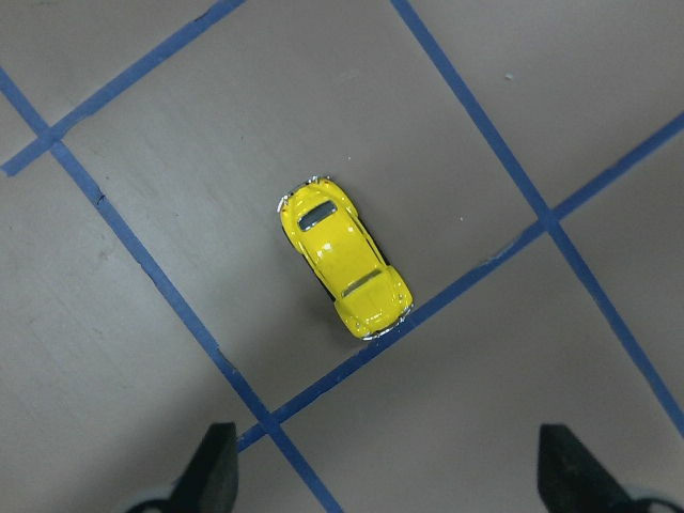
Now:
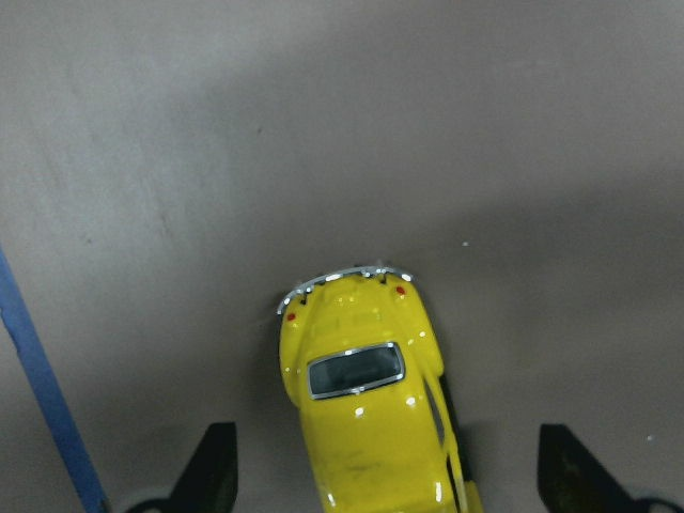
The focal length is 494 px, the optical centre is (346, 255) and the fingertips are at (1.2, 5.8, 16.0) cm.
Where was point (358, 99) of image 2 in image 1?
[281, 110]
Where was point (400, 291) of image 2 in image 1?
[326, 182]
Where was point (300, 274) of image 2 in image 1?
[281, 193]
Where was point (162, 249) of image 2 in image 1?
[213, 206]
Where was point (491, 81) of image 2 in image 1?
[335, 85]
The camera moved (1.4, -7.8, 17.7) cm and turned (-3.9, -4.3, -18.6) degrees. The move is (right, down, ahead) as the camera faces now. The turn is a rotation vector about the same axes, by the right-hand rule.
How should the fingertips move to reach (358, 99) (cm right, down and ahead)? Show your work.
In image 1: (281, 110)
Lens distortion: small
Corrected for the turn = (281, 110) rotated by (3.9, 4.3, 18.6) degrees = (373, 66)
Parallax in y = 66 - 99 = -33 px
Pixels from centre = 66 - 255 = -189 px
Depth = (focal length × move down - pixels from centre × move ahead) / parallax = (494 × (-7.8) - (-189) × 17.7) / (-33) = (-3853.2 - (-3345.3)) / (-33) = -507.9 / (-33) = 15.4 cm
Right of the camera = (x - centre x) × depth / focal length = (358 - 346) × 15.4 / 494 = 0.4 cm
Down from the camera = (y - centre y) × depth / focal length = (99 - 255) × 15.4 / 494 = -4.9 cm
From the fingertips = (right, down, depth) - fingertips = (0.4, -4.9, 15.4) - (1.2, 5.8, 16.0) = (-0.8, -10.7, -0.6) cm
If I closed now, would that point be between the fingertips? no
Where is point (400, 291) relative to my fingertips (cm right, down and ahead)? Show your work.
In image 1: (326, 182)
Lens distortion: small
Corrected for the turn = (326, 182) rotated by (3.9, 4.3, 18.6) degrees = (393, 151)
Parallax in y = 151 - 291 = -140 px
Pixels from centre = 151 - 255 = -104 px
Depth = (focal length × move down - pixels from centre × move ahead) / parallax = (494 × (-7.8) - (-104) × 17.7) / (-140) = (-3853.2 - (-1840.8)) / (-140) = -2012.4 / (-140) = 14.4 cm
Right of the camera = (x - centre x) × depth / focal length = (400 - 346) × 14.4 / 494 = 1.6 cm
Down from the camera = (y - centre y) × depth / focal length = (291 - 255) × 14.4 / 494 = 1.0 cm
From the fingertips = (right, down, depth) - fingertips = (1.6, 1.0, 14.4) - (1.2, 5.8, 16.0) = (0.4, -4.8, -1.6) cm
If I closed now, would that point be between the fingertips? no
